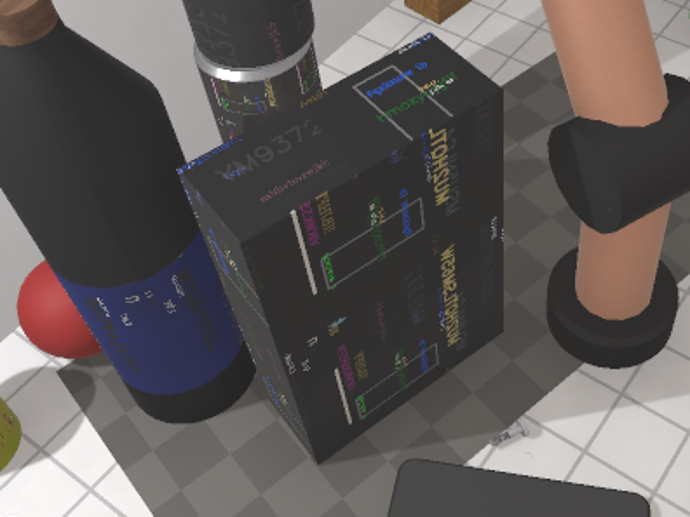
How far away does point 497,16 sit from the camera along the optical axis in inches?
33.18

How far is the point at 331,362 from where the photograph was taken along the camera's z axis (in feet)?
1.73

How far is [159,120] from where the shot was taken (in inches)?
18.29

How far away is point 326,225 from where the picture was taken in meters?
0.44

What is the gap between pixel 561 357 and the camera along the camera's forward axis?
0.62 meters
